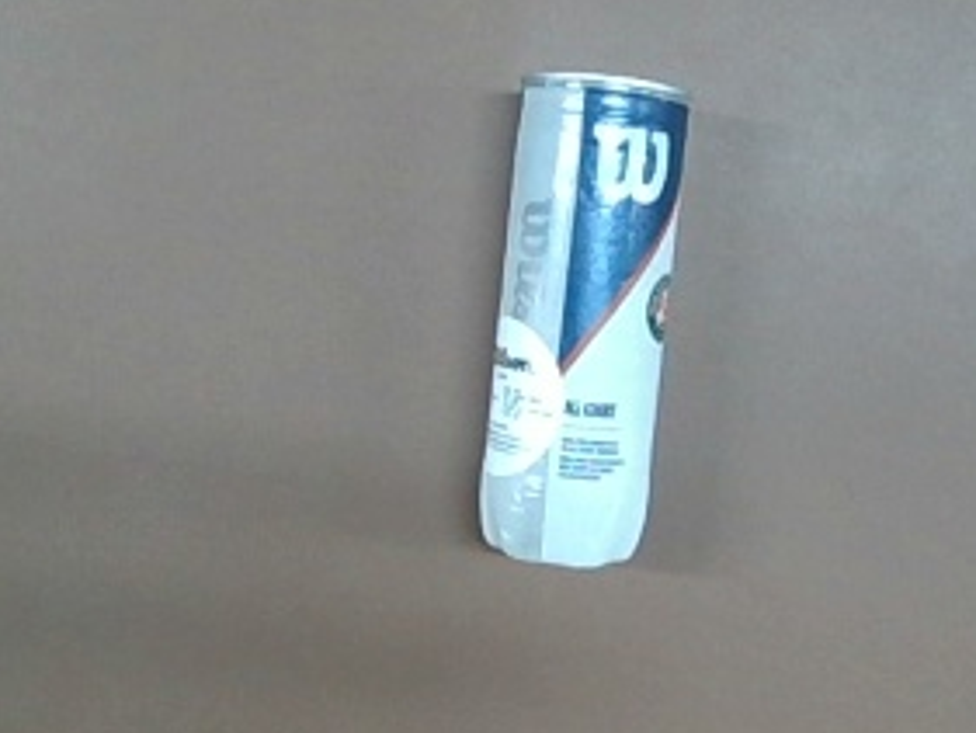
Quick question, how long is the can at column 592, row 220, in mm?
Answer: 207 millimetres
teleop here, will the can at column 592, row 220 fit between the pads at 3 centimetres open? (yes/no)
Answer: no
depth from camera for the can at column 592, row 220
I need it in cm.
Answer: 56 centimetres
